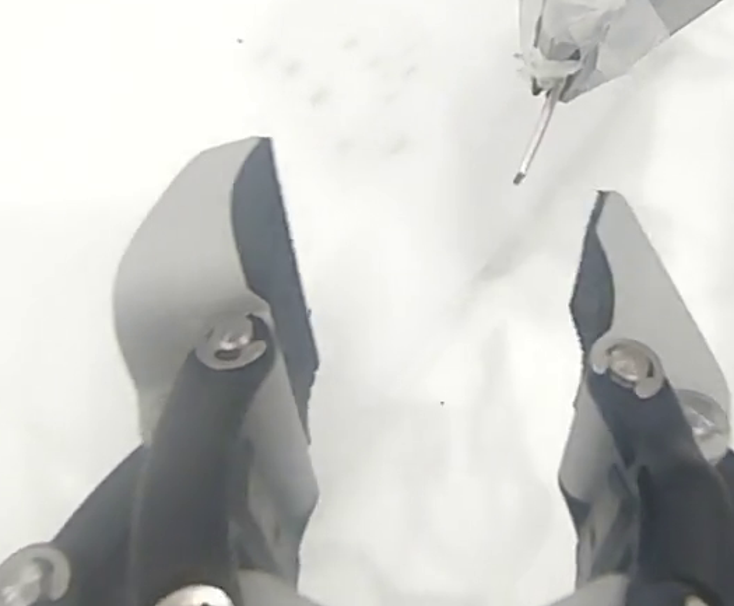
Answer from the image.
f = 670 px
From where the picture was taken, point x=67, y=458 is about 0.245 metres away.
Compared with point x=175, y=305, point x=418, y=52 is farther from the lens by 0.192 metres.
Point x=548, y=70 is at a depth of 0.120 metres.
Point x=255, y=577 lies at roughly 0.077 metres from the camera.
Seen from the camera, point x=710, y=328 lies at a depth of 0.276 metres.
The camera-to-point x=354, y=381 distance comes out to 0.258 metres.
